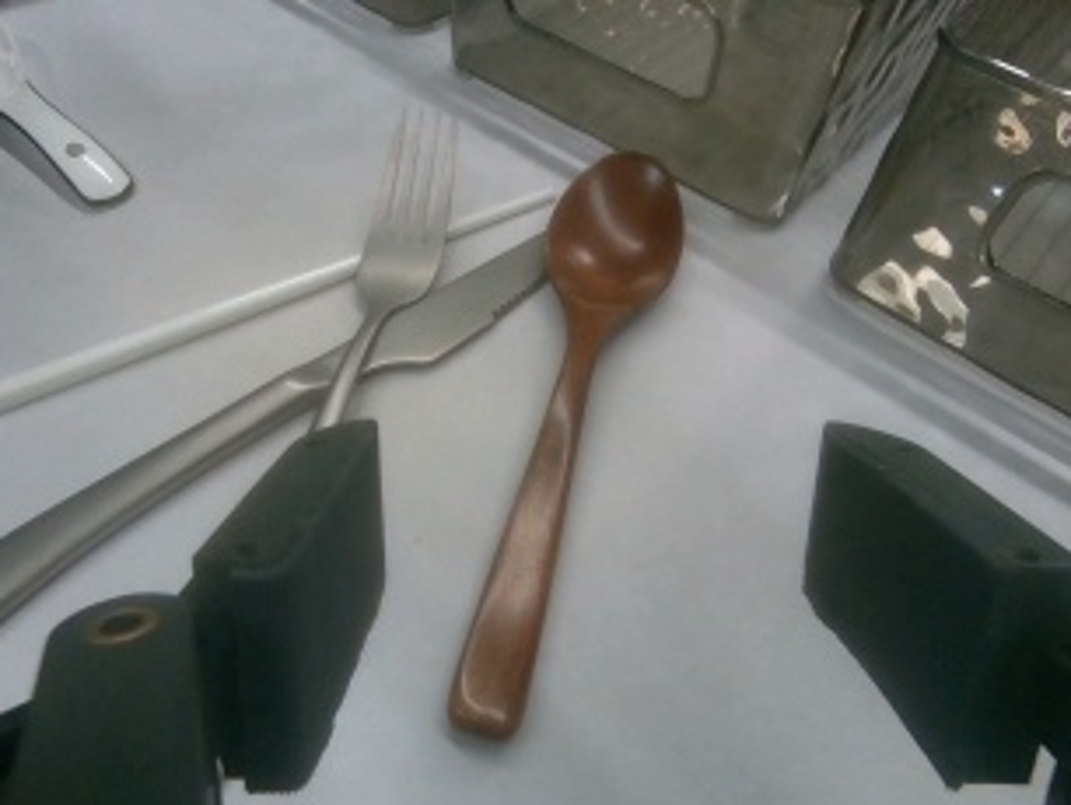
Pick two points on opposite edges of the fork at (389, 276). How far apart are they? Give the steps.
Physical span ≈ 2.2 cm
Edges: (360, 268), (428, 287)
Span in the image = sqrt((428 - 360)^2 + (287 - 268)^2) = 71 px
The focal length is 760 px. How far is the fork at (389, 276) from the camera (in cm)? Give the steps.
Distance from the camera = focal length * physical span / span in the image = 760 * 2.2 / 71 = 23.5 cm
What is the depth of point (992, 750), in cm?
7.1
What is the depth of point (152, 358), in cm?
21.2
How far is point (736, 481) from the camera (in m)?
0.20
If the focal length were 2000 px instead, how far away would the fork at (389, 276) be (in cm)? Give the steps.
Distance from the camera = focal length * physical span / span in the image = 2000 * 2.2 / 71 = 62.0 cm
